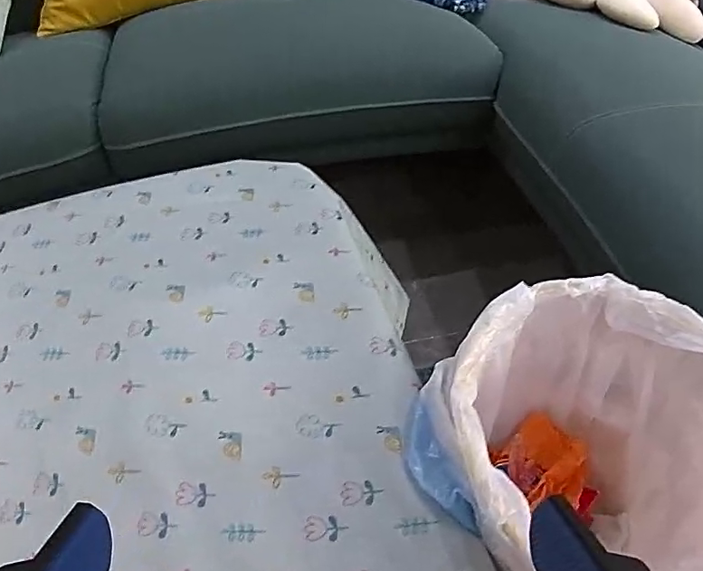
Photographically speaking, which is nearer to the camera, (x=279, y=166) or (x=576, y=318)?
(x=576, y=318)

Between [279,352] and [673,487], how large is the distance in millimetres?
355

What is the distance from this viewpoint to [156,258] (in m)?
0.437

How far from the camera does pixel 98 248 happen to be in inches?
17.51

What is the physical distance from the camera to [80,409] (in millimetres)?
334

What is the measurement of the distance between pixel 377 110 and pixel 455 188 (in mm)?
399

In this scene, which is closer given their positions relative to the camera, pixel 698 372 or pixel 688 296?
pixel 698 372

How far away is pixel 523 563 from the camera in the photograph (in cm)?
25.7

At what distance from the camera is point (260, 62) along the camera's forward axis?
0.844 metres

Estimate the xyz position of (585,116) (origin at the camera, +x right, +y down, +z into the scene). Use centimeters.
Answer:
(35.2, -26.0, 76.2)

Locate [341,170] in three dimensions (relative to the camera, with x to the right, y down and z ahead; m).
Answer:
(-0.021, -0.266, 1.271)

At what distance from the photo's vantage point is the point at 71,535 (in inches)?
3.56

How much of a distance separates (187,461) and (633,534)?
16.03 inches

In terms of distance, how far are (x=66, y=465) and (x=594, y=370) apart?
408mm

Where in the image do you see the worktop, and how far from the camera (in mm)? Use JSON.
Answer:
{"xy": [42, 391], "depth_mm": 342}

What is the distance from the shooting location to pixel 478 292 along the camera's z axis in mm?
1037

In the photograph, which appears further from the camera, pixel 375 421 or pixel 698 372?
pixel 698 372

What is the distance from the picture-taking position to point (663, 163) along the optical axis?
25.99 inches
